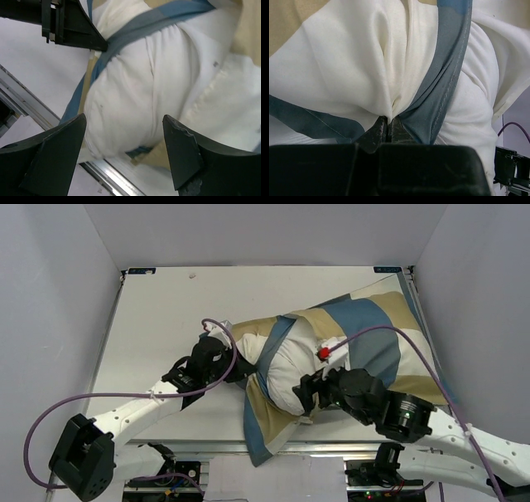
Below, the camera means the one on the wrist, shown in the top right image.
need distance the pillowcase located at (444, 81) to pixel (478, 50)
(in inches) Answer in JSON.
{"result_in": 2.3}

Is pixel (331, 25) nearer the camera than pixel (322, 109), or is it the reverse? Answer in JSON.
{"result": "pixel (331, 25)"}

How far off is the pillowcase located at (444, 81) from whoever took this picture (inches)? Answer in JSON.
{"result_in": 5.6}

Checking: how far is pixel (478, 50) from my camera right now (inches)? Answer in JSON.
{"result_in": 6.4}

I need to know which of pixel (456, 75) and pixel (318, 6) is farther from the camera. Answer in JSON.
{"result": "pixel (456, 75)"}

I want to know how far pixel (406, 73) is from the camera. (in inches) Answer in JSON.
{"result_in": 4.8}

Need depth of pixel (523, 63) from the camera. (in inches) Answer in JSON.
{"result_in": 7.8}

